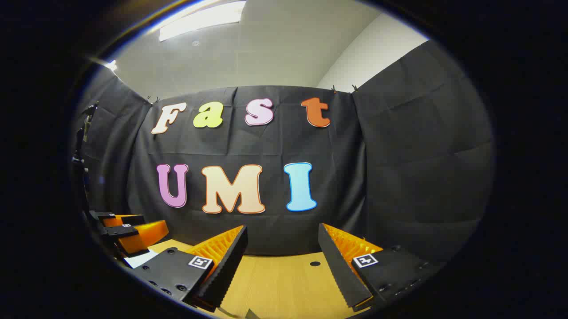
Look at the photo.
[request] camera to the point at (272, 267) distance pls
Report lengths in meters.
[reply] About 0.552 m.
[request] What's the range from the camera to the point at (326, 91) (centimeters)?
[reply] About 101.4 cm.
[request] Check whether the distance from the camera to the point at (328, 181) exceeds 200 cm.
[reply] Nope.
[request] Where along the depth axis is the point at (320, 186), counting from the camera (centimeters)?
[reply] About 79.4 cm.
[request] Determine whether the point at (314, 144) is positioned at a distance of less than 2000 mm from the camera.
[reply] Yep.
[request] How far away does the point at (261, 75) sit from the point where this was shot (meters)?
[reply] About 1.910 m.
